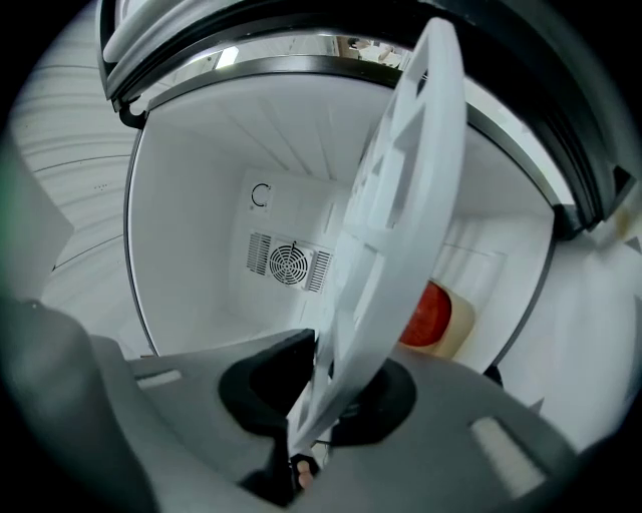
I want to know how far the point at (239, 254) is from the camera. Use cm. Approximately 31.7 cm.
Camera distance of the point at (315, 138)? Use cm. Approximately 12.9 cm.
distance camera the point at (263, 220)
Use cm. Approximately 29.6 cm.
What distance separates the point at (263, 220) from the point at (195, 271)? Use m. Approximately 0.162 m.
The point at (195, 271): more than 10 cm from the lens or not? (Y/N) Y.
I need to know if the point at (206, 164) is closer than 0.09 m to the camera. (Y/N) N.
